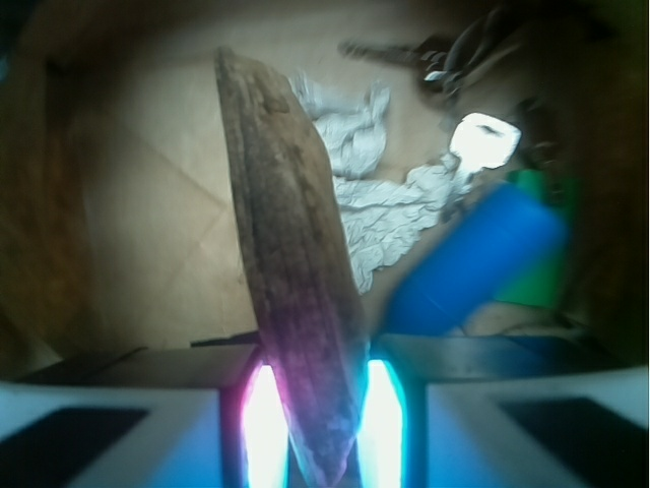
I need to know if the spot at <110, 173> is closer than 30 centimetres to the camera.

yes

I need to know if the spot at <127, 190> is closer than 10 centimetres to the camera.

no

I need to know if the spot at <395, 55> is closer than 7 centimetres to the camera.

no

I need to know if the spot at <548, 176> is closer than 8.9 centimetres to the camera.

no

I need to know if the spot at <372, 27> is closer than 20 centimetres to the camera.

yes

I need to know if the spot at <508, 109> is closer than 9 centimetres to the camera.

no

